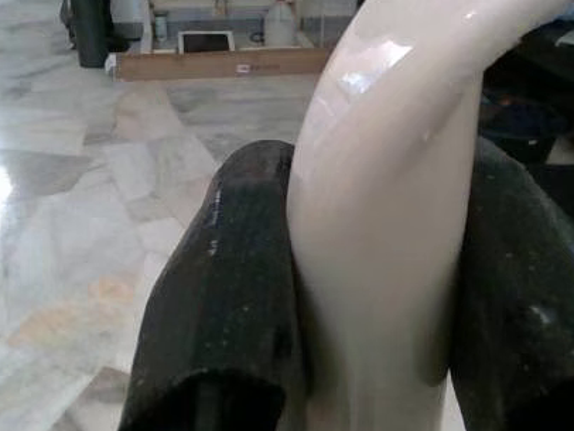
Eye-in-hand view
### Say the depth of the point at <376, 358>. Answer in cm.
Around 7.1 centimetres

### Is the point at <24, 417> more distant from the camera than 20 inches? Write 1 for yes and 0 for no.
1

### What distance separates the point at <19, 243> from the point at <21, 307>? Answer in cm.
Around 23.6 centimetres

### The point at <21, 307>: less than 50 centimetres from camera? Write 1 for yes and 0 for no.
0

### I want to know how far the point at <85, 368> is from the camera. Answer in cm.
Around 108.1 centimetres

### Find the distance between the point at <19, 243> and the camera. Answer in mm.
Around 1382 millimetres

